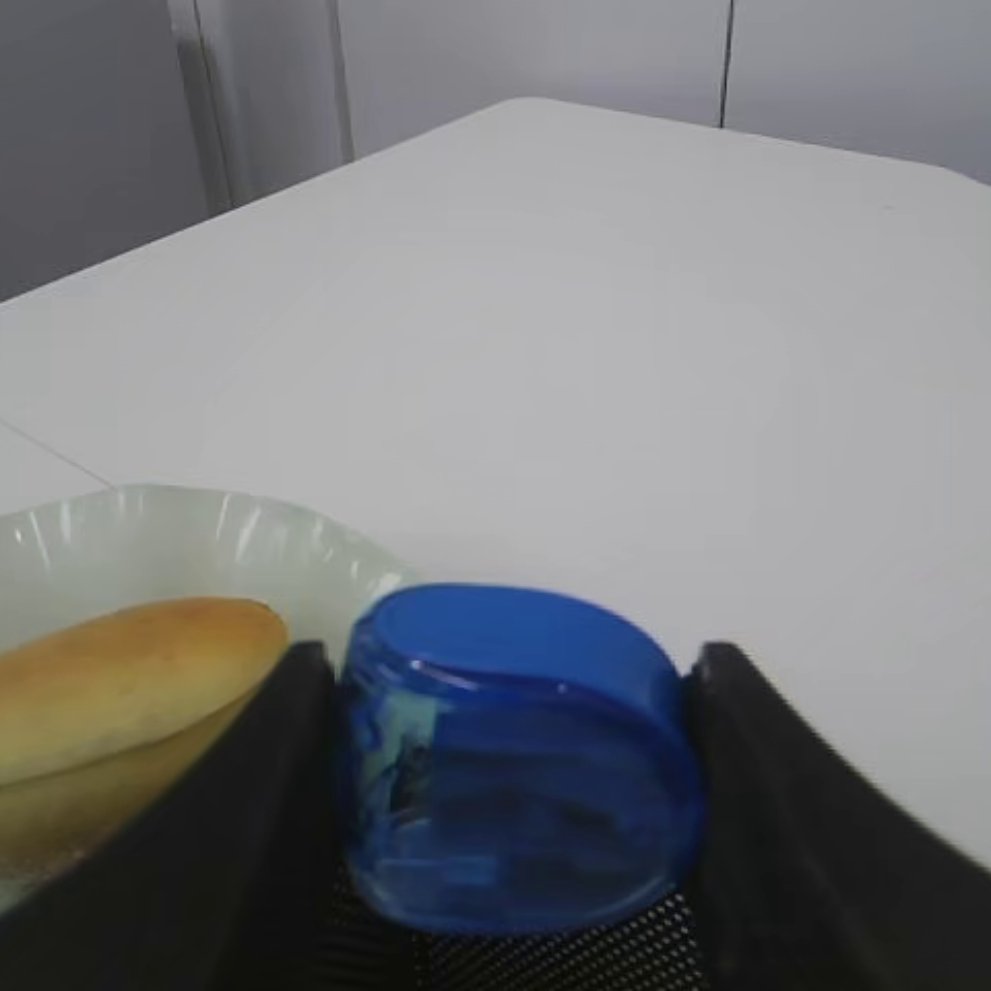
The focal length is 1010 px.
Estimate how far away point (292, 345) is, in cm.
57.4
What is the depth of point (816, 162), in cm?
79.3
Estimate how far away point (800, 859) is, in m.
0.07
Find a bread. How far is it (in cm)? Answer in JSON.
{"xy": [25, 754], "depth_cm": 26.7}
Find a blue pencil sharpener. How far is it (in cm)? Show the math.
Location: (521, 779)
Endpoints: (343, 759), (694, 759)
Apparent size = 694 - 343 = 351 px
True size ≈ 3.6 cm
Depth = focal length · true size / apparent size = 1010 · 3.6 / 351 = 10.4 cm
